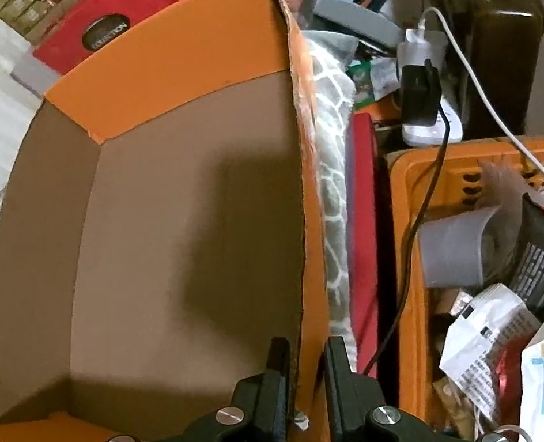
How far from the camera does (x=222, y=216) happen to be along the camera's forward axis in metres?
0.24

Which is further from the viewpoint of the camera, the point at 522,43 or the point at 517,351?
the point at 522,43

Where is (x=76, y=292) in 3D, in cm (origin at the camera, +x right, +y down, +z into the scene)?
(-17.8, 6.0, 28.1)

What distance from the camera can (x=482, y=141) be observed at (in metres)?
0.24

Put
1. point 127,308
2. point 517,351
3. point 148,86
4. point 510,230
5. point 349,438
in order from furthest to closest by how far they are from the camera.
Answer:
1. point 148,86
2. point 127,308
3. point 510,230
4. point 517,351
5. point 349,438

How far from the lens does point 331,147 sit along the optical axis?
0.24 meters

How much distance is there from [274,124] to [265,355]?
155 millimetres

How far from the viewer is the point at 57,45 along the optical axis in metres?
0.56

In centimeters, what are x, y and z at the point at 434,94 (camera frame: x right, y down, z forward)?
(16.5, -13.6, 32.6)

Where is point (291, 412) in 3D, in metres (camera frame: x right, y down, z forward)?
(0.005, 0.053, 0.088)

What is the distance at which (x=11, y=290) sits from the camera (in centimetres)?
22.5

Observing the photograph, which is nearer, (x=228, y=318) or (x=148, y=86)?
(x=228, y=318)

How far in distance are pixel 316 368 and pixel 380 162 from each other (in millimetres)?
316

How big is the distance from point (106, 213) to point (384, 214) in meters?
0.26

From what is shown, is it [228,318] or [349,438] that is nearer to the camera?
[349,438]

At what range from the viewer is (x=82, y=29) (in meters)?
0.54

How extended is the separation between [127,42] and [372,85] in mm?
338

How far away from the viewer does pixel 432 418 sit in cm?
23.9

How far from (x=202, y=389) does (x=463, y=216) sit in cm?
22.2

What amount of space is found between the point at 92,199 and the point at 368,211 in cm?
26.3

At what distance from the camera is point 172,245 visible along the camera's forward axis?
24.8 cm

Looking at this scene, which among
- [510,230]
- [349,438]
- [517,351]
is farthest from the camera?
[510,230]

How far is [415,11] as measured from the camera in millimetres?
464
